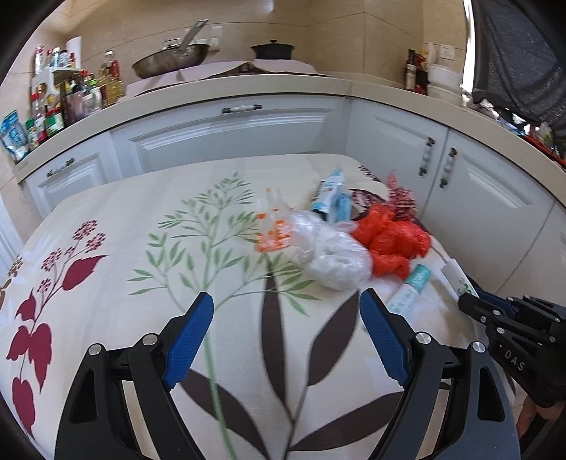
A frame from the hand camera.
For the surface at 179,77 and the surface at 279,166, how much farther from the camera is the first?
a) 2.2 inches
b) 9.5 inches
c) 19.8 inches
d) 4.5 inches

d

For the surface at 155,104 and the surface at 382,372, how much farther from the camera is the first?
a) 17.6 inches
b) 7.6 inches
c) 11.6 inches

c

For the surface at 457,143 and the surface at 335,319, how much farther from the camera is the first?
a) 9.0 inches
b) 2.3 inches
c) 4.5 inches

a

The surface at 367,321 — depth?
a) 4.0 inches
b) 6.2 inches

a

